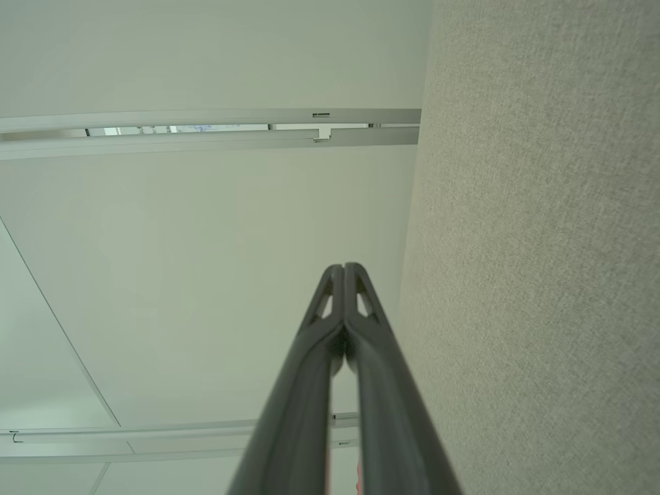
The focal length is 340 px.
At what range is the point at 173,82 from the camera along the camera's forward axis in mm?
658

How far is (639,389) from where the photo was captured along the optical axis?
141 millimetres

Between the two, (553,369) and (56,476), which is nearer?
(553,369)

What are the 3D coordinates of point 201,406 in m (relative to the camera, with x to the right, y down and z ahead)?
(-0.425, 0.526, 1.114)

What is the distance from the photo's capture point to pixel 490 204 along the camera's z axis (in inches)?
9.61

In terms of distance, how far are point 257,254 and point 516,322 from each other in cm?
70.3

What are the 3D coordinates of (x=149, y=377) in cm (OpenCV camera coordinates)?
(-54.9, 39.5, 102.5)

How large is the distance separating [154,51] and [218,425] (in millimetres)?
1128

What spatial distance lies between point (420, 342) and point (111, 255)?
29.66 inches

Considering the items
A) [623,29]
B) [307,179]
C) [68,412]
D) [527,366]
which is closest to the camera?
[623,29]

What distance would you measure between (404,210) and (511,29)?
0.618 m

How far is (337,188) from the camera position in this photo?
0.786 metres

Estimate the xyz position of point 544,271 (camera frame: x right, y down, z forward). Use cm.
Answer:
(12.3, 1.4, 19.1)

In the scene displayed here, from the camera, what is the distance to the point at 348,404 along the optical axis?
1.193 m

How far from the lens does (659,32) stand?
0.119m

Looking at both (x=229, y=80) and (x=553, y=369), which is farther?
(x=229, y=80)

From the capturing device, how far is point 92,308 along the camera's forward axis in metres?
0.884

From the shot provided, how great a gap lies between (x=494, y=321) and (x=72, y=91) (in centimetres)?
82.7

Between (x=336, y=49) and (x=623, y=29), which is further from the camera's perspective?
(x=336, y=49)

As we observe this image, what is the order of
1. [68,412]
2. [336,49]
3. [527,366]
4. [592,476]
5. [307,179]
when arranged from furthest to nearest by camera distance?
[68,412] → [307,179] → [336,49] → [527,366] → [592,476]

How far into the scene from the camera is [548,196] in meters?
0.186

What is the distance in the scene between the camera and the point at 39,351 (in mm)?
940

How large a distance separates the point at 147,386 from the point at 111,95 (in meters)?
0.842
